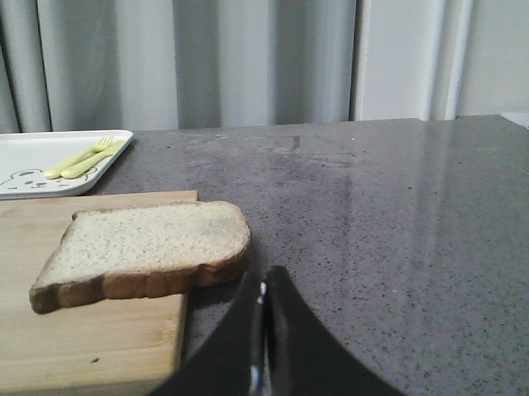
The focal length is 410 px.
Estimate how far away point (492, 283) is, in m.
0.291
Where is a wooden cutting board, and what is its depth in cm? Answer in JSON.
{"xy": [109, 346], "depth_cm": 22.1}
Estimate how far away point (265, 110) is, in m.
0.775
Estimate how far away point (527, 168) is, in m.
0.504
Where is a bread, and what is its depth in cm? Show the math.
Position in the image: (160, 251)
Edge pixels: (45, 264), (249, 235)
Apparent size = sqrt((249 - 45)^2 + (264 - 235)^2) = 206 px
Actual size ≈ 13.6 cm
Distance = focal length * actual size / apparent size = 410 * 13.6 / 206 = 27.1 cm
